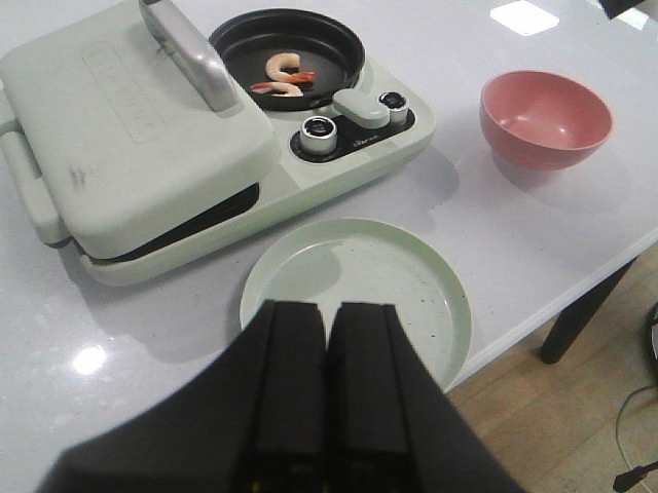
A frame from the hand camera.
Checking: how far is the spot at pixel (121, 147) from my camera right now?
37.8 cm

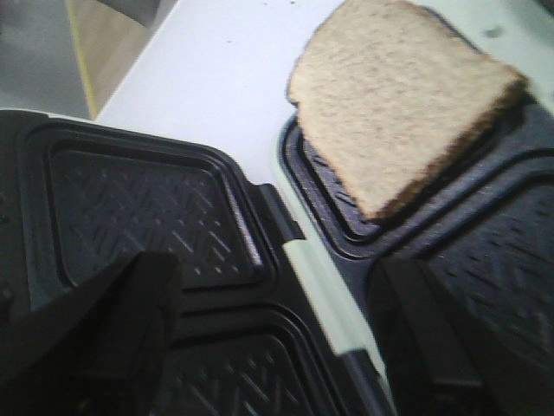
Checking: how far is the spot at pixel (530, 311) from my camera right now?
20.1 cm

